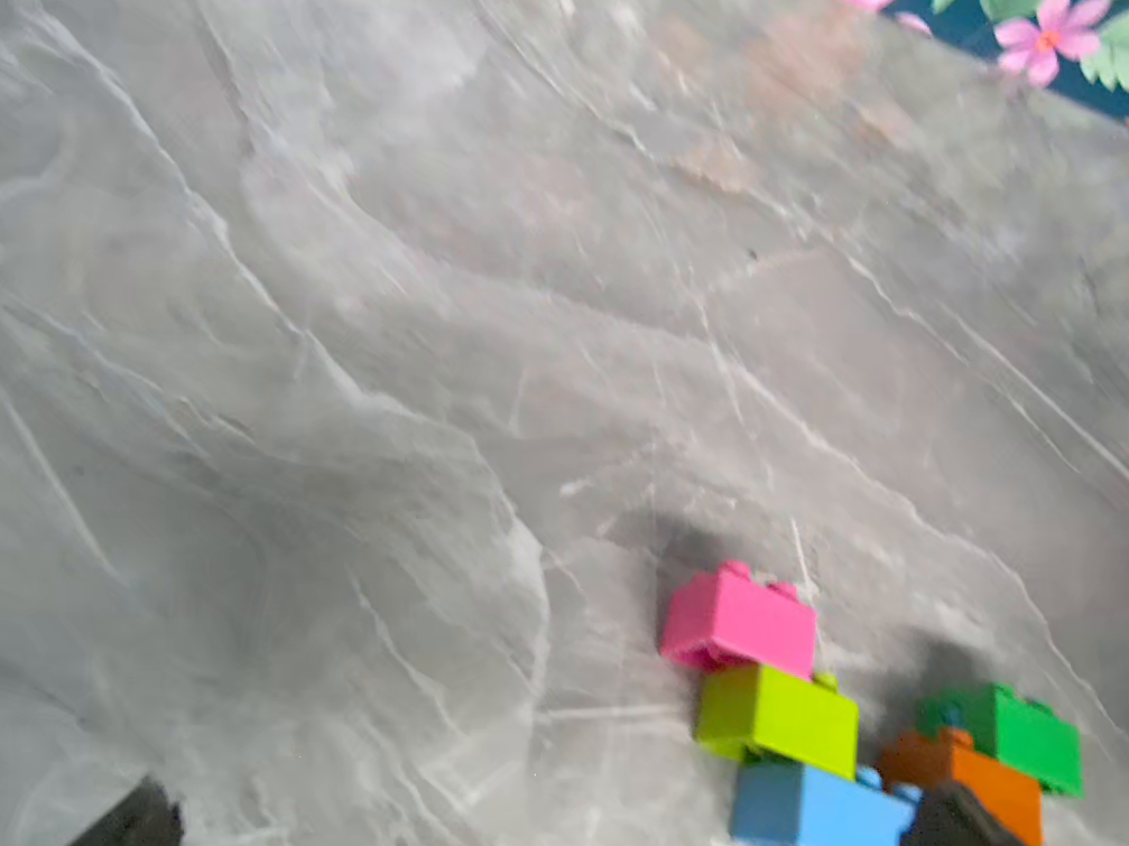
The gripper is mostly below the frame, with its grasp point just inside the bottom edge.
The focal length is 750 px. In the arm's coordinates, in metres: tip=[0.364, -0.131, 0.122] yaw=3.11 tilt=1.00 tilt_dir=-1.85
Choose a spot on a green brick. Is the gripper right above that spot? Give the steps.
Green brick: at (770, 713)
Where the gripper would land: (403, 822)
Gap right in the picture: about 0.088 m
Gap up in the picture: about 0.024 m
Picture right, in the arm's axes = (cos(yaw), sin(yaw)) = (cos(3.11), sin(3.11)) = (-1.000, 0.032)
Picture up, in the arm's axes = (-sin(yaw), cos(yaw)) = (-0.032, -1.000)
Move = gap right * picture right + gap up * picture up = 0.088 * (-1.000, 0.032) + 0.024 * (-0.032, -1.000) = (-0.089, -0.021) m
Goal = tip + move = (0.364, -0.131) + (-0.089, -0.021) = (0.275, -0.152) m
Distance to move = sqrt((-0.089)^2 + (-0.021)^2) = 0.091 m
Lined up (within 0.02 m)? 0.091 >= 0.02, so no
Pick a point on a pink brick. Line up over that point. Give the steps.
Pink brick: at (733, 620)
Where the gripper would land: (403, 822)
Gap right in the picture: about 0.080 m
Gap up in the picture: about 0.046 m
Picture right, in the arm's axes = (cos(yaw), sin(yaw)) = (cos(3.11), sin(3.11)) = (-1.000, 0.032)
Picture up, in the arm's axes = (-sin(yaw), cos(yaw)) = (-0.032, -1.000)
Move = gap right * picture right + gap up * picture up = 0.080 * (-1.000, 0.032) + 0.046 * (-0.032, -1.000) = (-0.081, -0.043) m
Goal = tip + move = (0.364, -0.131) + (-0.081, -0.043) = (0.283, -0.174) m
Distance to move = sqrt((-0.081)^2 + (-0.043)^2) = 0.092 m
Lined up before moving (within 0.02 m)? 0.092 >= 0.02, so no
